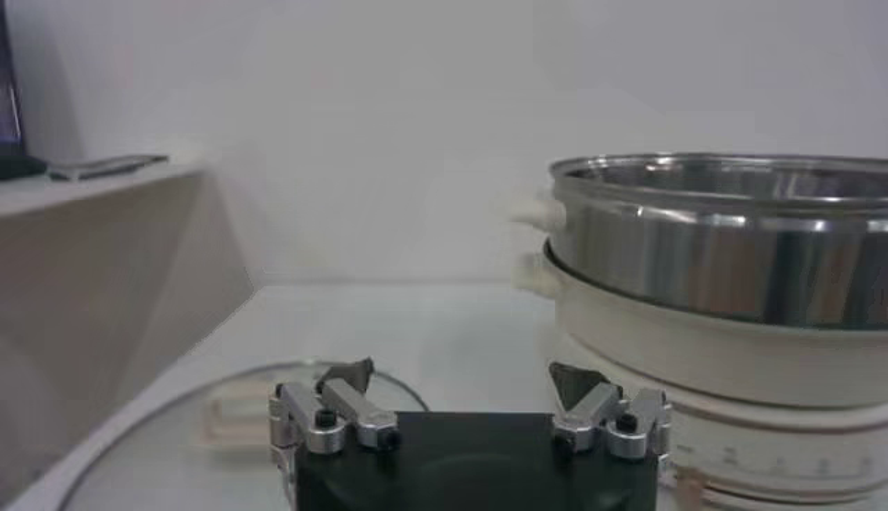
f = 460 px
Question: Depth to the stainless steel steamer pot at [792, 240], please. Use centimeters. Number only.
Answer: 24.1

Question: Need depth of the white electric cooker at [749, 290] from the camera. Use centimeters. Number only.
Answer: 25.5

